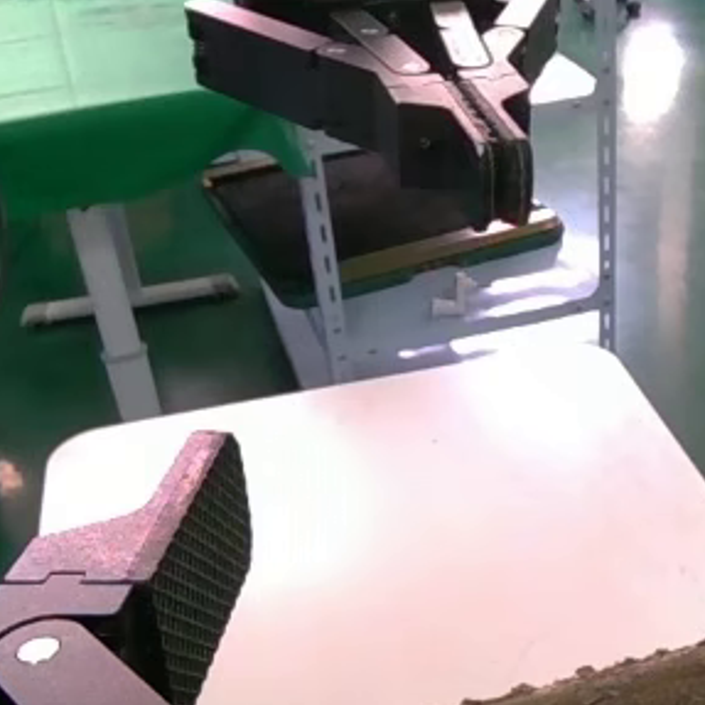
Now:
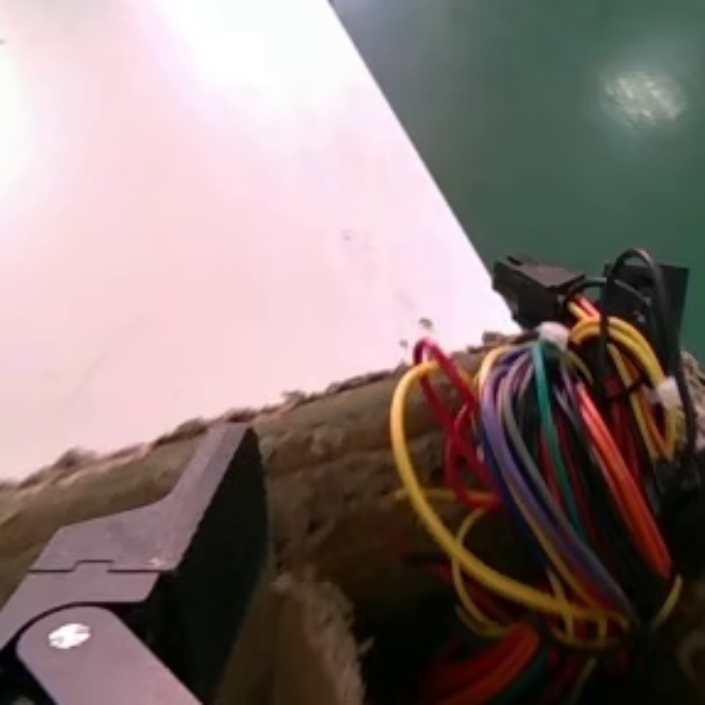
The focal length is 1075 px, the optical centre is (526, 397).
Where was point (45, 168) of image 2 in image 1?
[476, 527]
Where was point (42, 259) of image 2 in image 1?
[482, 587]
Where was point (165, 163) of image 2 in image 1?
[553, 521]
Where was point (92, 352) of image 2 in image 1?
[521, 649]
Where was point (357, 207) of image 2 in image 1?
[688, 548]
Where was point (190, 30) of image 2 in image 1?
[559, 430]
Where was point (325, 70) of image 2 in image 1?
[654, 452]
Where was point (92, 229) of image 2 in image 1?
[511, 567]
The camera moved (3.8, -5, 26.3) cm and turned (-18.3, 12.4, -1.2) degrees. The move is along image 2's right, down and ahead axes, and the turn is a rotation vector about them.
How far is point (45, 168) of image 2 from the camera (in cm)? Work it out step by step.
Match in image 1: (476, 527)
Lens distortion: small
Without the rotation = (476, 527) rotated by (18.3, -12.4, 1.2) degrees = (233, 174)
Shift in x = 233 − 45 = 188 px
Pixels from centre = 233 − 526 = -293 px
Depth = (focal length × move right − pixels from centre × move ahead) ÷ shift = (1075 × 3.8 − (-293) × 26.3) ÷ 188 = (4085 − (-7705.9)) ÷ 188 = 11790.9 ÷ 188 = 62.7 cm
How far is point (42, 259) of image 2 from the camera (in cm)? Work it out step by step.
Match in image 1: (482, 587)
Lens distortion: small
Without the rotation = (482, 587) rotated by (18.3, -12.4, 1.2) degrees = (241, 236)
Shift in x = 241 − 42 = 199 px
Pixels from centre = 241 − 526 = -285 px
Depth = (focal length × move right − pixels from centre × move ahead) ÷ shift = (1075 × 3.8 − (-285) × 26.3) ÷ 199 = (4085 − (-7495.5)) ÷ 199 = 11580.5 ÷ 199 = 58.2 cm
